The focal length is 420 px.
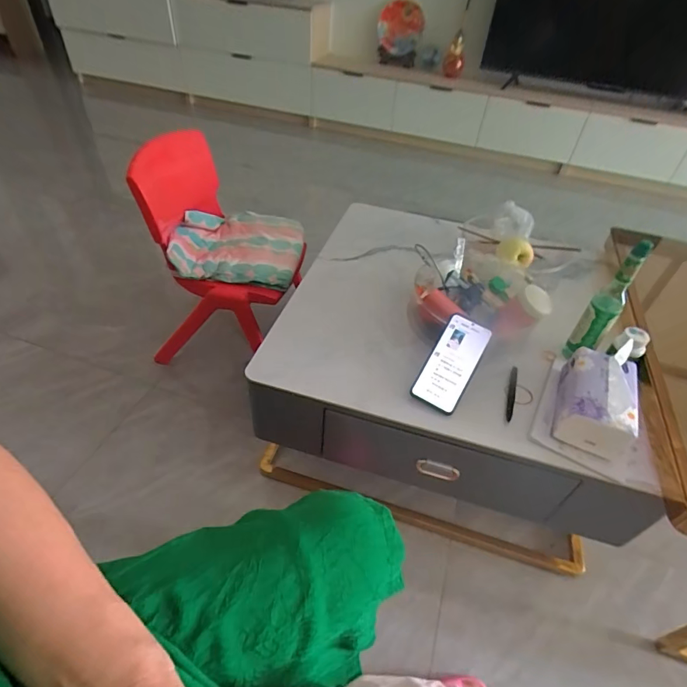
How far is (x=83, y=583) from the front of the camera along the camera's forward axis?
0.269 metres

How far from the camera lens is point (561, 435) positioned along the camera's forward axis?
2.126 ft

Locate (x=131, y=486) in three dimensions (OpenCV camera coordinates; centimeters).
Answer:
(-46.5, 31.4, 93.0)

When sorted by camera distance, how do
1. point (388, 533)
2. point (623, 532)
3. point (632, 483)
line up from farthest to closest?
point (623, 532)
point (632, 483)
point (388, 533)

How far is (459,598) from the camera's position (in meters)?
0.802

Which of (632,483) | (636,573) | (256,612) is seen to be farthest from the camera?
(636,573)

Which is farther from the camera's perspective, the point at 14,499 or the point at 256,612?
the point at 256,612

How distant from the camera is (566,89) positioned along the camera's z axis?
222.7 cm

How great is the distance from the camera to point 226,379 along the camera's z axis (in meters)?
1.155

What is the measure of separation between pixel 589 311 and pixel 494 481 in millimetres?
336

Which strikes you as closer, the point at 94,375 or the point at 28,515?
the point at 28,515

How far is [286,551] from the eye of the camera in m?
0.386

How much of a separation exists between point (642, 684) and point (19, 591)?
0.961 meters

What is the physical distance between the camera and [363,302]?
3.031 ft

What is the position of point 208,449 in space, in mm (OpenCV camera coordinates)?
(-326, 256, 1020)

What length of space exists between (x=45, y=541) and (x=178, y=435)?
2.645 ft

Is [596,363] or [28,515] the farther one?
[596,363]

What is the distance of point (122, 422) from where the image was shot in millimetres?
1041

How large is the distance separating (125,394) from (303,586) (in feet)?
2.892

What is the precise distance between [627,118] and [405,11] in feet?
4.252

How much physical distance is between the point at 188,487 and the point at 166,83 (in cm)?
212.2

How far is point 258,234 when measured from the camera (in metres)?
1.096

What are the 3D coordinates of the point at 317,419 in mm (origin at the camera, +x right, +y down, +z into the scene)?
(-45, 130, 721)
